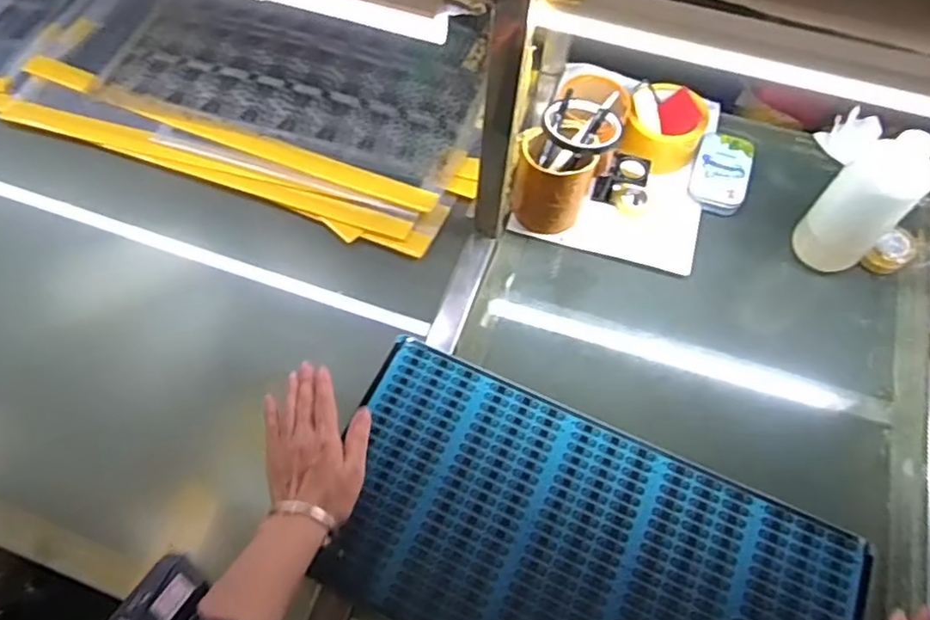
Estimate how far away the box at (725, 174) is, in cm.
77.6
